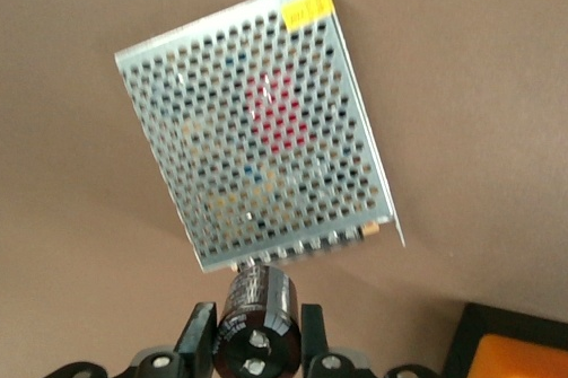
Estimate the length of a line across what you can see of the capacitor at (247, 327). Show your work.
Real size ≈ 2.7 cm
Endpoints: (218, 327), (298, 327)
Size in pixels = 298 - 218 = 80 px
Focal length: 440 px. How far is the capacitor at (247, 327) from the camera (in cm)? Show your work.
Distance = focal length · real size / size in pixels = 440 · 2.7 / 80 = 14.8 cm
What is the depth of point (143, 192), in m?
0.247
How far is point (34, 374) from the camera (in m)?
0.287
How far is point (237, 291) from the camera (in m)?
0.163
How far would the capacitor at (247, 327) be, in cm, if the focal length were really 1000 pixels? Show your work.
Distance = focal length · real size / size in pixels = 1000 · 2.7 / 80 = 33.8 cm
